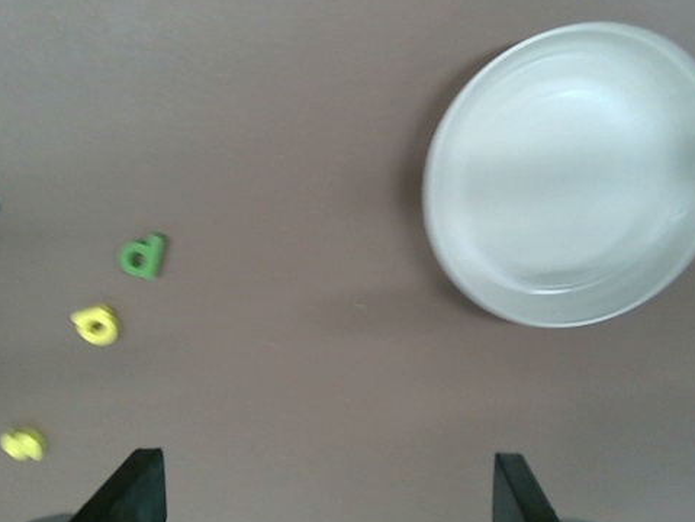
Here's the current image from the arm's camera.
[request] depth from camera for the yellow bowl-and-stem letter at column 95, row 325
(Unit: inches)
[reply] roughly 15.9 inches
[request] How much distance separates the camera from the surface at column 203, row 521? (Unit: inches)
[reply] roughly 18.2 inches
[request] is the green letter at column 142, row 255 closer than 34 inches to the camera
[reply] yes
